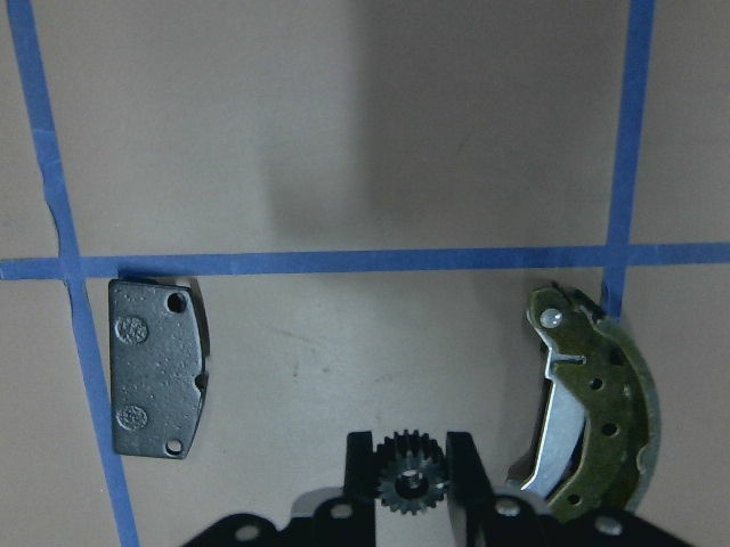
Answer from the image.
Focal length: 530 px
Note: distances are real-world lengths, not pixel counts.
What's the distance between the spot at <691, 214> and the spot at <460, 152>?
It comes to 0.107 metres.
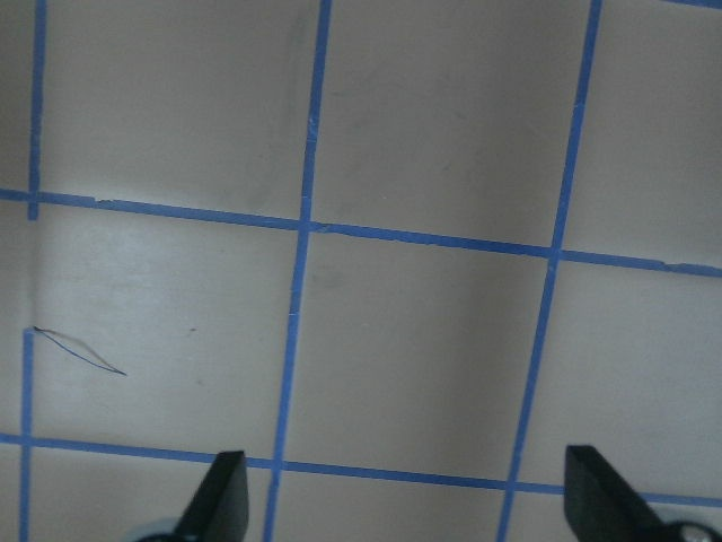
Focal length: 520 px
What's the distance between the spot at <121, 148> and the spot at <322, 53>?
It comes to 0.199 metres.
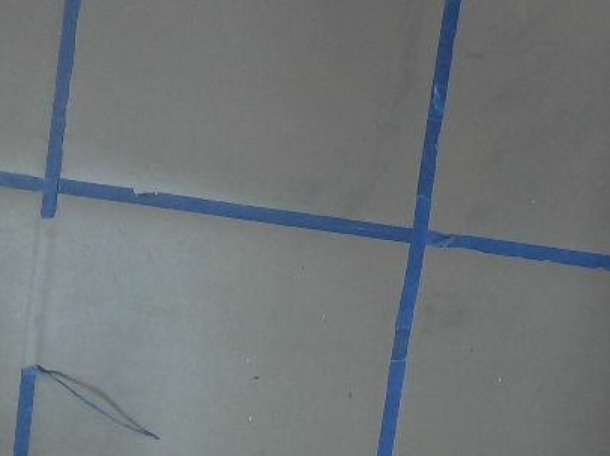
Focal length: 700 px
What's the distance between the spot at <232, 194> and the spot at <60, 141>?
It comes to 0.118 metres.
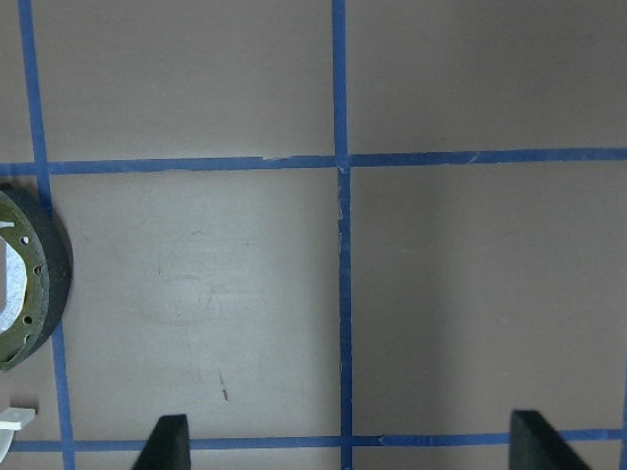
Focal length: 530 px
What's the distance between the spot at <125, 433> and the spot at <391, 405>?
It comes to 0.230 metres.
